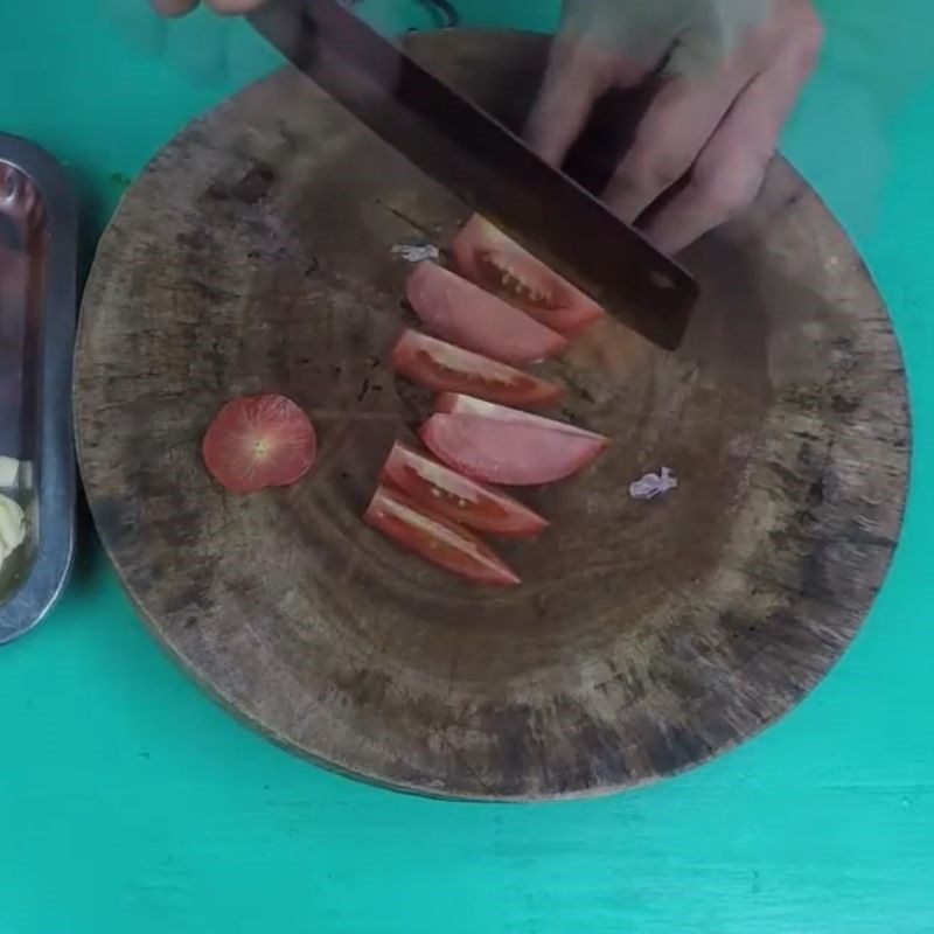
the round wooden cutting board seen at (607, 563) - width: 300 mm
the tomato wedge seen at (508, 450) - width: 23 mm
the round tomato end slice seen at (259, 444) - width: 40 mm
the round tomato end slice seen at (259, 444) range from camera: 762 mm
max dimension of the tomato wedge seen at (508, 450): 62 mm
